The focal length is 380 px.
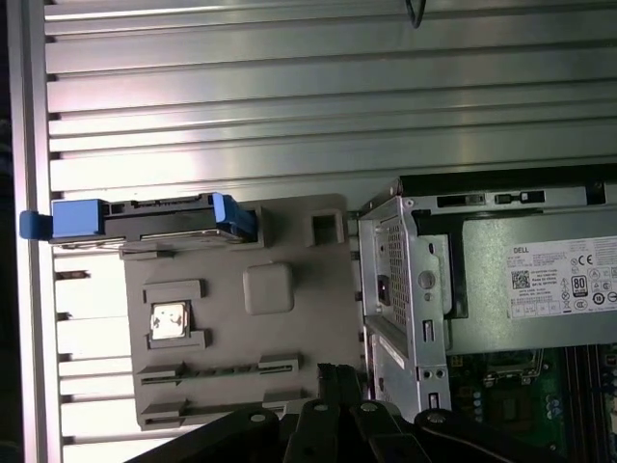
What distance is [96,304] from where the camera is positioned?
0.371 metres

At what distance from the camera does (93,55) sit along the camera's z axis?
381mm

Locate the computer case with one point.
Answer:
[405,290]

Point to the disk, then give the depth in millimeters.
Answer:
(144,221), 220 millimeters

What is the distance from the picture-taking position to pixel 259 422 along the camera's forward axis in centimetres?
10.2

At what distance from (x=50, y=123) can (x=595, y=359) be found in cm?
57.3

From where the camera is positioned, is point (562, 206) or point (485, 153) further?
point (485, 153)

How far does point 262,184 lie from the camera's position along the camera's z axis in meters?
0.378

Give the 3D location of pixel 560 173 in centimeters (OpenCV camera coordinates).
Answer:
(14.1, -3.6, 21.2)

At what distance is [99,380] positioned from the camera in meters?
0.368

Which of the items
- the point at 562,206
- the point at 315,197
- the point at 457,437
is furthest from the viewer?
the point at 315,197

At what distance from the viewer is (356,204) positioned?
14.87 inches

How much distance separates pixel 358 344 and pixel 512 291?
18.0cm

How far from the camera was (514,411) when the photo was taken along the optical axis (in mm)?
351

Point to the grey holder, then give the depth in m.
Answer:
(288,329), 0.365 m

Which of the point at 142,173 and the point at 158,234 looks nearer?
the point at 158,234

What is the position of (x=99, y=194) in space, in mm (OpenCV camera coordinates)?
(-208, -42, 377)

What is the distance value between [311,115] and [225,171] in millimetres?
103

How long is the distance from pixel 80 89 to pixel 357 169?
290 mm

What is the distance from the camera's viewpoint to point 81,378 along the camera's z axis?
36.8 cm
